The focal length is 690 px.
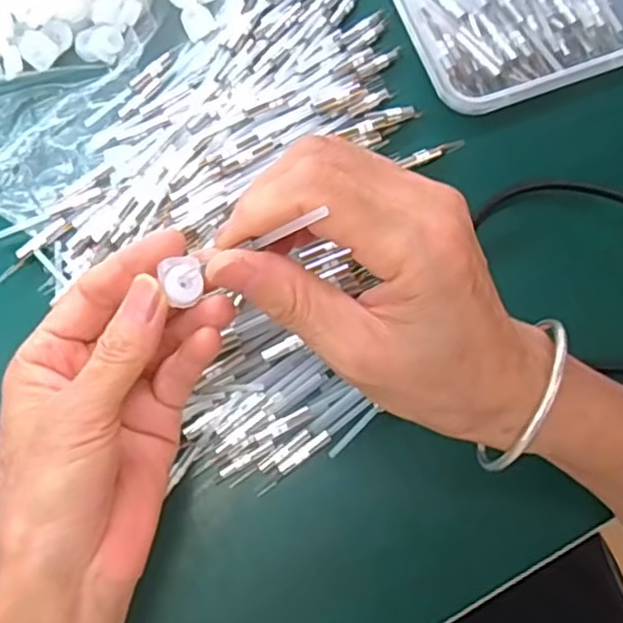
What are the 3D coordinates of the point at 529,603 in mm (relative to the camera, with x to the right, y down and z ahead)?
(142, 191, 470)

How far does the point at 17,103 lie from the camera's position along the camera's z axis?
359mm

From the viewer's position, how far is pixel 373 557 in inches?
12.89

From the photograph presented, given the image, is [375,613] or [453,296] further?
[375,613]

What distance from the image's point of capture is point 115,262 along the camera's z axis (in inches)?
10.22

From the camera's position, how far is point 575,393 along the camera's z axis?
0.26m

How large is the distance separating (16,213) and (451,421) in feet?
0.79

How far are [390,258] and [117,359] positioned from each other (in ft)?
0.34

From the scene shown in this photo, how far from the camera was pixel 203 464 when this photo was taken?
1.058ft

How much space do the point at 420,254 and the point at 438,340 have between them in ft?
0.10

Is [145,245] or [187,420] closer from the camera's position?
[145,245]

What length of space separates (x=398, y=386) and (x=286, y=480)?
4.67 inches

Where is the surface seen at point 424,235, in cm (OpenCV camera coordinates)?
(3.3, -2.3, 20.6)

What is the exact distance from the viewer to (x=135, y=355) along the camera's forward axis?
0.25 meters

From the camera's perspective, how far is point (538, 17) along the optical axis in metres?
0.36

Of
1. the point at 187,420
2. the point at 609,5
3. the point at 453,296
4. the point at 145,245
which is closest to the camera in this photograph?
the point at 453,296

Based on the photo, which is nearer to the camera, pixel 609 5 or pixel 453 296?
pixel 453 296

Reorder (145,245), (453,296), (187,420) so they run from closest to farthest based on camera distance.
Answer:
(453,296) < (145,245) < (187,420)

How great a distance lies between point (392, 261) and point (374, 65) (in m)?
0.20

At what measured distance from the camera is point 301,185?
0.20 meters

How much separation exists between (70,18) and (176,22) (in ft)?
0.18

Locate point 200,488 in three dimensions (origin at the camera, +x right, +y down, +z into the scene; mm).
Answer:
(-52, 82, 322)

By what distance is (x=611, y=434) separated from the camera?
0.26 m
